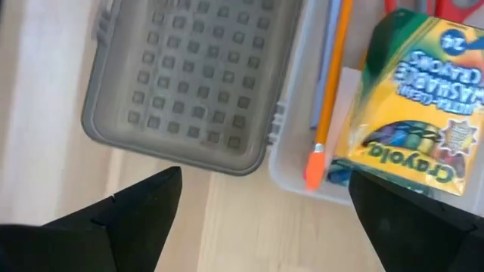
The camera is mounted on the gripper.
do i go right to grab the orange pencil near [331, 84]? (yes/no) yes
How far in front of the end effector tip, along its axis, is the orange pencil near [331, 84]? 8.7 cm.
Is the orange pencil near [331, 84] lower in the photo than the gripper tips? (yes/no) No.
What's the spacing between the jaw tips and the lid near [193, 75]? I'd put it at 13.4 cm.
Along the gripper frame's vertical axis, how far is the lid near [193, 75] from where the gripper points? The TCP, moving up or down in the gripper frame to center on the lid near [193, 75], needs to go 3.5 cm up.
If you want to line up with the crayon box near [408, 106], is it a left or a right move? Going by the photo, right.
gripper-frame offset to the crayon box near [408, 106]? It's 8.5 cm right, 2.5 cm up and 4.2 cm forward in the gripper's frame.
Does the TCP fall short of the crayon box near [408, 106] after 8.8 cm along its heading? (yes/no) no
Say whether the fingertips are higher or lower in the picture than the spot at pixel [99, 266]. In the picture, the fingertips appear higher than the spot at pixel [99, 266].
